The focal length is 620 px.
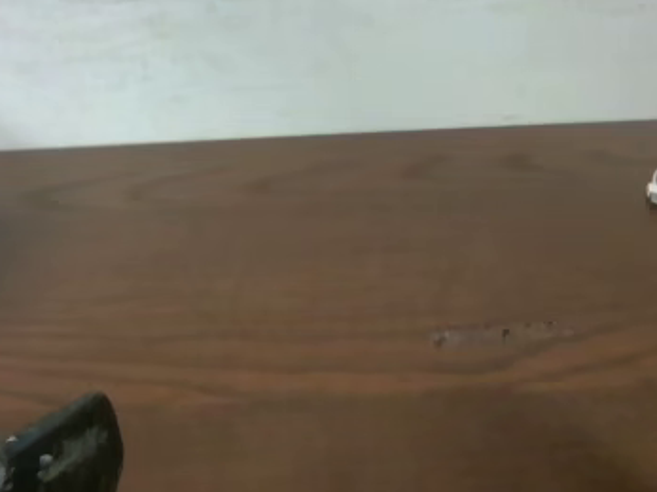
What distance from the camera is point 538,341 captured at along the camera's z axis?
340 mm

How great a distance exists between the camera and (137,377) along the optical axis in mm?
365

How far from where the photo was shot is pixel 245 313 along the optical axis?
15.72 inches

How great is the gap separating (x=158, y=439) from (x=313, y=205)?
236 mm

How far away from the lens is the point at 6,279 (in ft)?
1.535

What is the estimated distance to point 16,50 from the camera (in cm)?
61.9

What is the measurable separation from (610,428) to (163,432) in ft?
0.730

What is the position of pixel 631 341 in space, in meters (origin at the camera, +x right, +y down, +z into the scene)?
(0.172, 0.054, 0.328)

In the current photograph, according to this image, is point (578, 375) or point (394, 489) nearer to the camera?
point (394, 489)

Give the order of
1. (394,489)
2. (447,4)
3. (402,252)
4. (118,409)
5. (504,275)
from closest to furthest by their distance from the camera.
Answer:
(394,489)
(118,409)
(504,275)
(402,252)
(447,4)

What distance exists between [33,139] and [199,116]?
0.176 m

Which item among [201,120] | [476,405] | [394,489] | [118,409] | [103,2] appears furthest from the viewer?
[201,120]

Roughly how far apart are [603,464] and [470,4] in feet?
1.376

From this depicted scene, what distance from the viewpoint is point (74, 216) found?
1.763 feet

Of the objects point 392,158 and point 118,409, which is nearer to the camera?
point 118,409

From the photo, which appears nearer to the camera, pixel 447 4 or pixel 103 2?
pixel 447 4

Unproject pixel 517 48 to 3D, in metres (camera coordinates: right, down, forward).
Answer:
(0.178, -0.186, 0.555)

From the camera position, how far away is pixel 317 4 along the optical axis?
559mm

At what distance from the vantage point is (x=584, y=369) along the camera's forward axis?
0.317m

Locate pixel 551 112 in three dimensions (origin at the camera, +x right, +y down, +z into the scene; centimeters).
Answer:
(22.2, -13.3, 58.4)

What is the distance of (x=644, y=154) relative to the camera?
515 millimetres

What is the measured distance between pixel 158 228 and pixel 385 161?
202 millimetres

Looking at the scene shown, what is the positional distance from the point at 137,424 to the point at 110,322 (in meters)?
0.096
